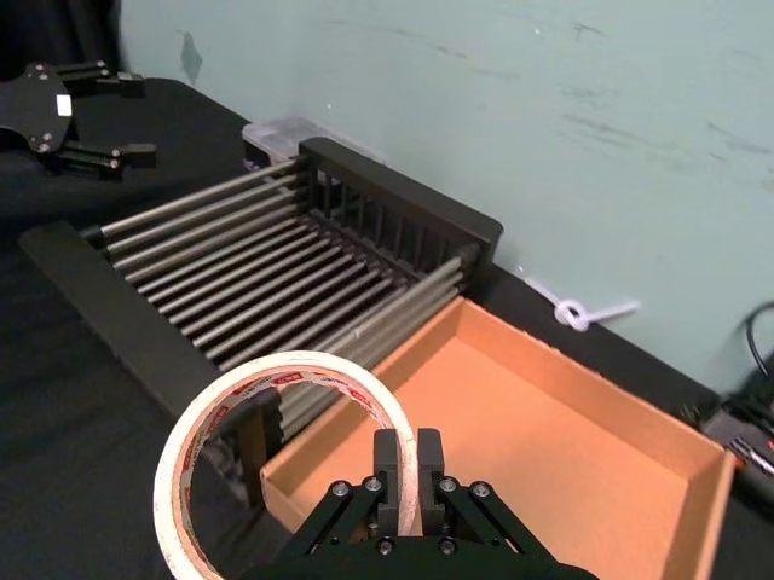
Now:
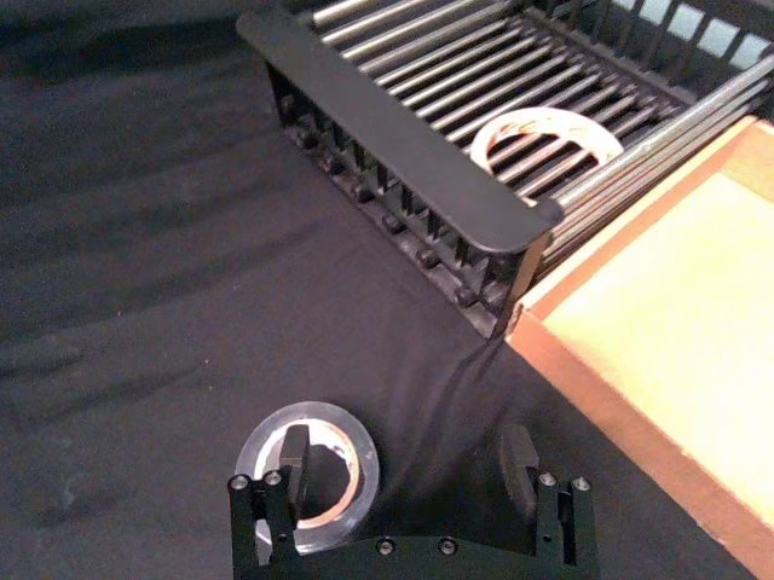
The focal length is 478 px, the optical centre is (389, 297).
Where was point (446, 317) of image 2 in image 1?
[215, 491]
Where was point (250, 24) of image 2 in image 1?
[33, 242]
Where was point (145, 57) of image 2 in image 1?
out of view
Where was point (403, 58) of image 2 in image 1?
[200, 253]
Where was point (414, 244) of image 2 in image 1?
hidden
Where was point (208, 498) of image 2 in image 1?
out of view
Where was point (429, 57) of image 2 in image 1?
[226, 250]
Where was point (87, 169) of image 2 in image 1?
out of view
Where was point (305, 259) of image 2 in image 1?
[80, 447]
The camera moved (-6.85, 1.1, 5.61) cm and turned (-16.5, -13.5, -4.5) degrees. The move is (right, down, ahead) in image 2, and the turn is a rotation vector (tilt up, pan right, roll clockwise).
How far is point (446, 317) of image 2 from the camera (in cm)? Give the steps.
Match in image 1: (215, 491)
Lens distortion: small
Without the rotation = (215, 491) rotated by (16.5, 13.5, 4.5) degrees = (334, 329)
Shift in x = 334 - 446 = -112 px
Pixels from centre = 334 - 389 = -55 px
Depth = (focal length · move right - pixels from centre · move ahead) / shift = (478 · (-6.85) - (-55) · 5.61) / (-112) = (-3274.3 - (-308.55)) / (-112) = -2965.75 / (-112) = 26.5 cm
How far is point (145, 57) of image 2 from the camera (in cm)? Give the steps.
Match in image 1: out of view, so can't triangulate
Estimated depth ≈ 40.2 cm
